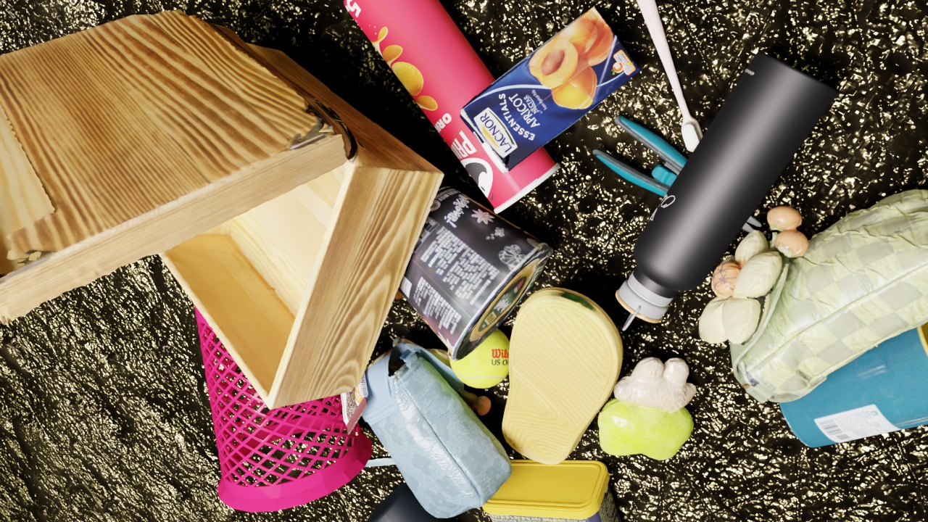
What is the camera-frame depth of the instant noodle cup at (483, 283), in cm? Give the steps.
Edge pixels: (527, 233), (451, 358)
True size parallel to the image plane ≈ 13.4 cm
Size in pixels = √((527 - 451)² + (358 - 233)²) = 146 px
Focal length ≈ 670 px
Depth = focal length · true size / size in pixels = 670 · 13.4 / 146 = 61.5 cm
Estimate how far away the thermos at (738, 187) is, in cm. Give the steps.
Edge pixels: (804, 74), (629, 320)
True size parallel to the image plane ≈ 23.1 cm
Size in pixels = √((804 - 629)² + (320 - 74)²) = 302 px
Depth = focal length · true size / size in pixels = 670 · 23.1 / 302 = 51.2 cm
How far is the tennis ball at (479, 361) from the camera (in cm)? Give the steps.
Edge pixels: (456, 376), (509, 341)
True size parallel to the image plane ≈ 6.5 cm
Size in pixels = √((509 - 456)² + (376 - 341)²) = 64 px
Depth = focal length · true size / size in pixels = 670 · 6.5 / 64 = 68.0 cm
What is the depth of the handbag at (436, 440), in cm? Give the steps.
Edge pixels: (384, 355), (483, 504)
True size parallel to the image plane ≈ 19.4 cm
Size in pixels = √((483 - 384)² + (504 - 355)²) = 179 px
Depth = focal length · true size / size in pixels = 670 · 19.4 / 179 = 72.6 cm
